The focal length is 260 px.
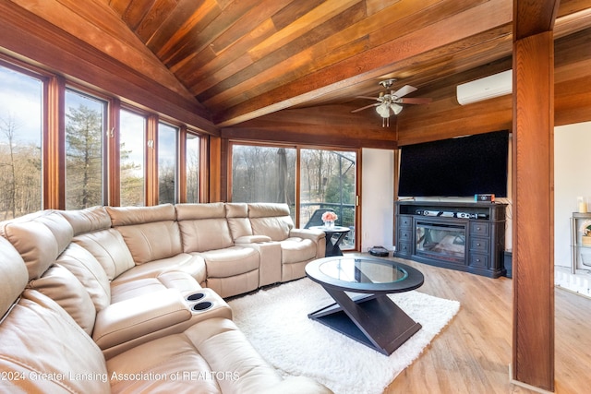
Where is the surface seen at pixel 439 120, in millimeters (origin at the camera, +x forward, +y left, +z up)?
(4715, -2642, 1410)

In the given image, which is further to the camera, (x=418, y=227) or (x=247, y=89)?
(x=418, y=227)

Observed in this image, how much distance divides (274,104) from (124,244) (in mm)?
2346

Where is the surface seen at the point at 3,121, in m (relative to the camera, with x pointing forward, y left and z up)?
(1.88, 2.14, 0.55)

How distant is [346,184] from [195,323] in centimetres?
422

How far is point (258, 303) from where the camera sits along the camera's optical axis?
282 cm

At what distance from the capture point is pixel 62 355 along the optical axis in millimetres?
799

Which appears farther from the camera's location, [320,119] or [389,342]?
[320,119]

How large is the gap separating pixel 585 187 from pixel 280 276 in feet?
13.4

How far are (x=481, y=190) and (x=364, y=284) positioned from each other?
3193 mm

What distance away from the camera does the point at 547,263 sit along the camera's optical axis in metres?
1.57

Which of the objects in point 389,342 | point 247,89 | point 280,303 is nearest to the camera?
point 389,342

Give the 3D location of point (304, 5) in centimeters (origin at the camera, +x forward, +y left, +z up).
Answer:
(214, -7, 160)

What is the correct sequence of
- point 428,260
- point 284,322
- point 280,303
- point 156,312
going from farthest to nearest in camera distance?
point 428,260 > point 280,303 > point 284,322 > point 156,312

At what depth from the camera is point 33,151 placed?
2090 mm

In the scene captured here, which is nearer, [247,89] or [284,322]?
[284,322]

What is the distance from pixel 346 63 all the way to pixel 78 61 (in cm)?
247

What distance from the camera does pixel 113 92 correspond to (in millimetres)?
2607

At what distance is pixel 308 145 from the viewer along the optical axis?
4875 millimetres

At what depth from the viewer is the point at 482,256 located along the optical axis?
12.6ft

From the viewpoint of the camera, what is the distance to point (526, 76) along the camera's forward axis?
5.32ft

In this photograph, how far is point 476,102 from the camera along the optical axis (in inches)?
167

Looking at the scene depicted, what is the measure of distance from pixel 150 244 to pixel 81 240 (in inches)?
32.5
